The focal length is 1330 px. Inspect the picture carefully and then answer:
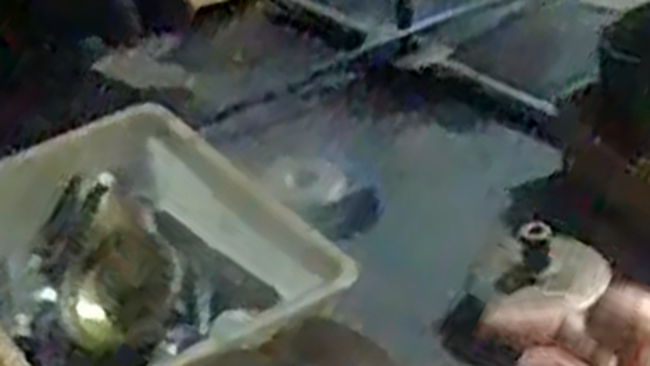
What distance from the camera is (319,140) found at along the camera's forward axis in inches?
35.05

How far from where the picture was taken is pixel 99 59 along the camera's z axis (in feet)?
3.51

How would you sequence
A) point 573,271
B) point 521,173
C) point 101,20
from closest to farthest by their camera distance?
point 573,271, point 521,173, point 101,20

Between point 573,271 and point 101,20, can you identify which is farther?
point 101,20

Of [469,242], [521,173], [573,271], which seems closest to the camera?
[573,271]

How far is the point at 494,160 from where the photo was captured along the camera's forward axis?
87.8cm

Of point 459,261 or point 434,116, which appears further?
point 434,116

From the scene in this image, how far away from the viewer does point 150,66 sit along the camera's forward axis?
1063 mm

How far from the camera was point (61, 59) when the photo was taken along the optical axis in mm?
1075

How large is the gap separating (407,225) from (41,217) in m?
0.23

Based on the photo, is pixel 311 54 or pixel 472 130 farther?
pixel 311 54

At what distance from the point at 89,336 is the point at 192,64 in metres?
0.39

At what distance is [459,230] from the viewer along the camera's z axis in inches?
31.33

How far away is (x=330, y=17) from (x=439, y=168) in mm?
272

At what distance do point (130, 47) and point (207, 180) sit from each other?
272 millimetres

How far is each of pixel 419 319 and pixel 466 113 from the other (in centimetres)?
23.3

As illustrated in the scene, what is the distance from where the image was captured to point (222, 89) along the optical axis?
1.05m

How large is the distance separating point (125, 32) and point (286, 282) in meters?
0.38

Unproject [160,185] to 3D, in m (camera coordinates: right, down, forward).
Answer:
(-0.103, 0.002, 0.834)

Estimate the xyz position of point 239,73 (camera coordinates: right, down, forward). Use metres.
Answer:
(-0.067, -0.087, 1.047)

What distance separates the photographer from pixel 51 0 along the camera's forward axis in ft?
3.44

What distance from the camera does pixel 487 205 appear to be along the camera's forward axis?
0.82 metres

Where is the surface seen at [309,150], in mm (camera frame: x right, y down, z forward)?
(-10, -22, 887)
